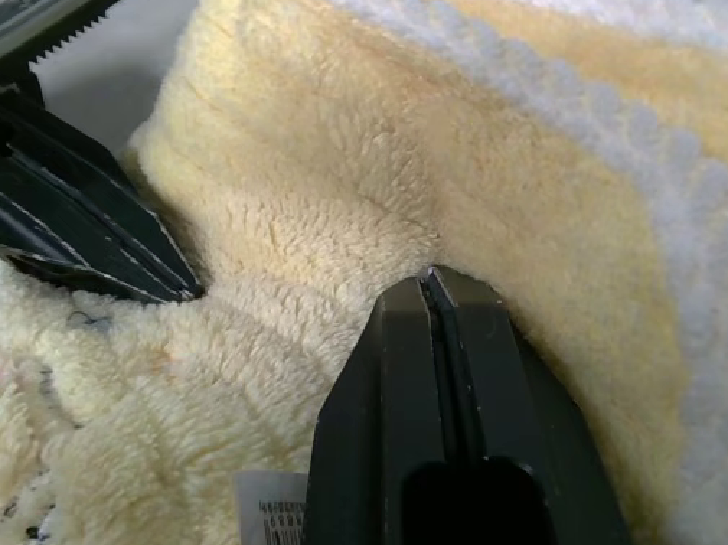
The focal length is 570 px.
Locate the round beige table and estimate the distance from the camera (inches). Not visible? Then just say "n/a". n/a
How far is the point at (72,205) from me, looking through this camera? A rough figure will do. Roughly 4 inches from the viewpoint.
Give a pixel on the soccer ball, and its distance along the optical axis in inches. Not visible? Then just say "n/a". n/a
What is the distance between the point at (361,222) and the point at (721,343), measured point to point? A rough figure will do. ~2 inches
the depth at the small white tag? A rough figure will do. Not visible? Then just say "n/a". It's 3 inches away.
